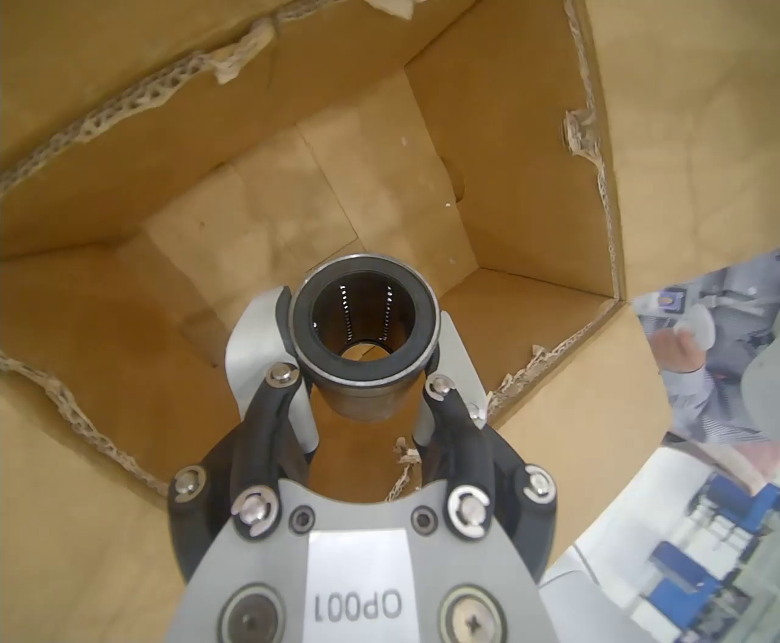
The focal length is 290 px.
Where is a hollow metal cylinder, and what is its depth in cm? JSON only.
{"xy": [356, 300], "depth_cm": 12.2}
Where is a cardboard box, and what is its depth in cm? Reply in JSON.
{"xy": [451, 141], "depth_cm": 26.1}
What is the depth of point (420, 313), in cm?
10.1
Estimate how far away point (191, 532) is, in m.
0.06
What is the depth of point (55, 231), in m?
0.13
